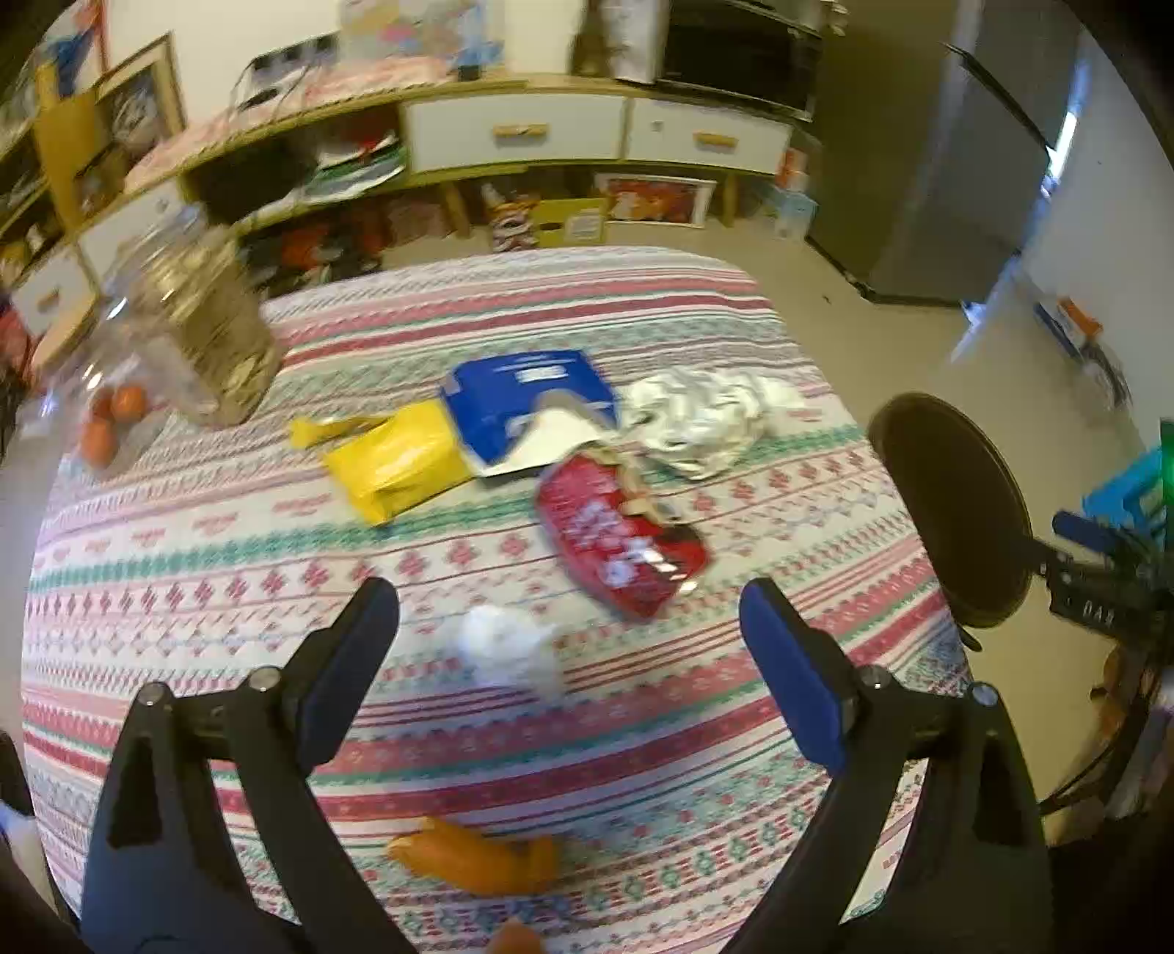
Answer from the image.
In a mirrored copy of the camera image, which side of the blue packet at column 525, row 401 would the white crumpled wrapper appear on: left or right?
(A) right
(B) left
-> (B)
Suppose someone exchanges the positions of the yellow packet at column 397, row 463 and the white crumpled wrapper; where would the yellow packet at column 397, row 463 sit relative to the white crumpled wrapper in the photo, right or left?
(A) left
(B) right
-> (B)
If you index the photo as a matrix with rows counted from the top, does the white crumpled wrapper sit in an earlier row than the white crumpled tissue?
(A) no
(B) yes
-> (B)
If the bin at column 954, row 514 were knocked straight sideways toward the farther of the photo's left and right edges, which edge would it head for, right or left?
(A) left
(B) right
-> (A)
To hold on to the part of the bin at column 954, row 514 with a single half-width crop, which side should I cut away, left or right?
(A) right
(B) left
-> (B)
